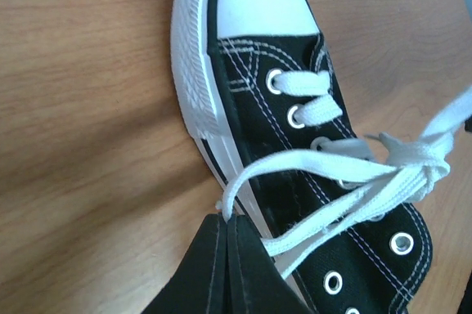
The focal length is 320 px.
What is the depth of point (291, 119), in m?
0.127
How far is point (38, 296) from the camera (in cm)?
9.6
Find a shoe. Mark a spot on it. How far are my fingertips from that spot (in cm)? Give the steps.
Where the fingertips would meet: pixel (227, 234), depth ≈ 9.5 cm
Shoe: pixel (347, 240), depth ≈ 13.6 cm
Forward = object depth − fingertip depth = 13.6 − 9.5 = 4.1 cm
Right of the fingertips ≈ 5.1 cm
Down from the fingertips ≈ 1.8 cm
Distance = √(forward² + right² + down²) = √(4.1² + 5.1² + 1.8²) = 6.8 cm
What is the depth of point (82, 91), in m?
0.117
